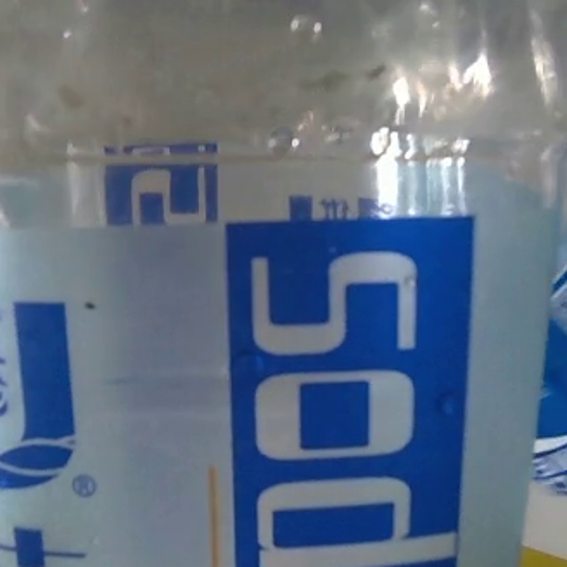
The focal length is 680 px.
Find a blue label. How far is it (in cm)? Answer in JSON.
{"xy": [348, 312], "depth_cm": 5.5}
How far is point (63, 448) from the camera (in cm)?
5.5
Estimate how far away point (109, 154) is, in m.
0.055
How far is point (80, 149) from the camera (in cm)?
5.6
